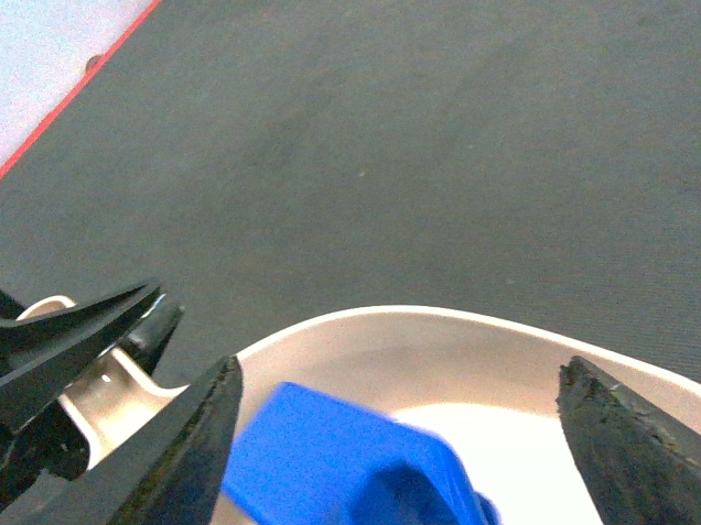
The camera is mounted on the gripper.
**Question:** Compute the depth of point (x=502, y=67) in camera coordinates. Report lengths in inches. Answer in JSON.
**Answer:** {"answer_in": 18.9}

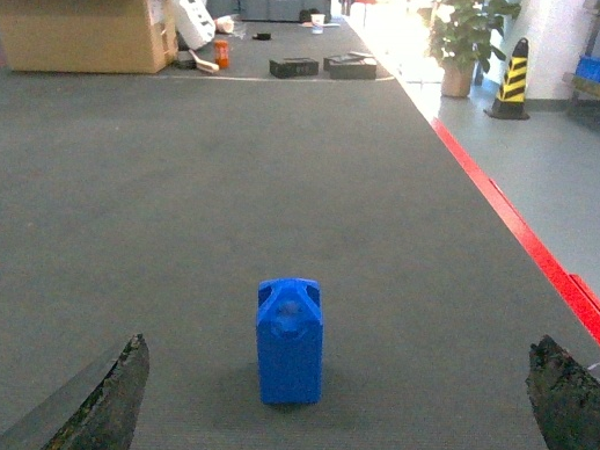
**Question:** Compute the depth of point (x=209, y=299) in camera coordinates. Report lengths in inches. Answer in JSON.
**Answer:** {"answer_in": 18.0}

